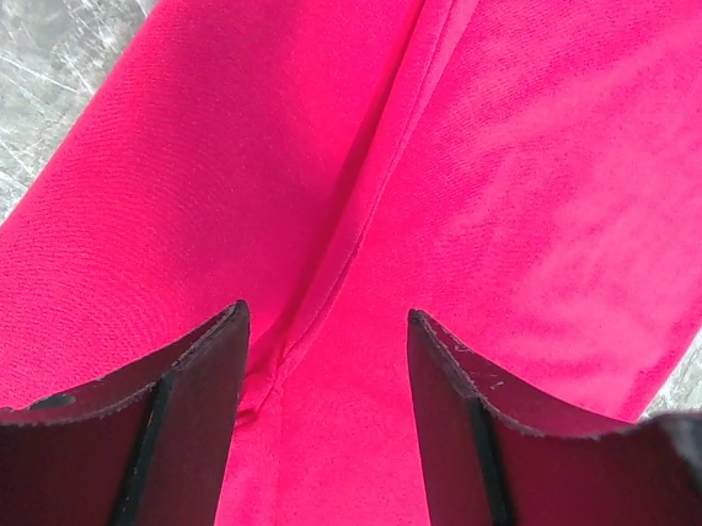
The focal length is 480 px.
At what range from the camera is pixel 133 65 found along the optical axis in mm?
146

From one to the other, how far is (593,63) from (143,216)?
0.669 feet

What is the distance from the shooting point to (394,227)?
0.198m

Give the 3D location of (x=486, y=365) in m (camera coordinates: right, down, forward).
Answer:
(0.028, 0.021, 0.098)

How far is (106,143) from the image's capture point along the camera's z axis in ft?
0.487

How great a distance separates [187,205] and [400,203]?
0.083 metres

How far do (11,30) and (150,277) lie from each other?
0.083 metres

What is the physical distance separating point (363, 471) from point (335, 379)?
52mm

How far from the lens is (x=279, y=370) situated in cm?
19.0

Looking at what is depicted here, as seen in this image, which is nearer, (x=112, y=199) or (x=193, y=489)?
(x=193, y=489)

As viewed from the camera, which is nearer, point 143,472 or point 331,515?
point 143,472

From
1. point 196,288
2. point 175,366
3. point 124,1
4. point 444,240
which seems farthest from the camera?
point 444,240

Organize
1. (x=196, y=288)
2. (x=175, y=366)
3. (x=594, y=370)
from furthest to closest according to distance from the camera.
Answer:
1. (x=594, y=370)
2. (x=196, y=288)
3. (x=175, y=366)

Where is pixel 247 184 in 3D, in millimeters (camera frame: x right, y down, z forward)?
(-37, -28, 170)

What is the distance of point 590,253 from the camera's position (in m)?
0.246

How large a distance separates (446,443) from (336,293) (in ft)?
0.346

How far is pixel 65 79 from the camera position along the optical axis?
0.474 ft

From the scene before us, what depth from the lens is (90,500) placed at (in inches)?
2.41

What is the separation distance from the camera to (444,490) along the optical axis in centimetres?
9.4

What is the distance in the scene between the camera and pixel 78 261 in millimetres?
153

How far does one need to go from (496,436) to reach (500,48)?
18.1 cm

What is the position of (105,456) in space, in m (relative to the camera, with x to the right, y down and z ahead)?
(-0.033, 0.026, 0.063)

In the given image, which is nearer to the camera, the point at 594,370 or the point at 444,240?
the point at 444,240
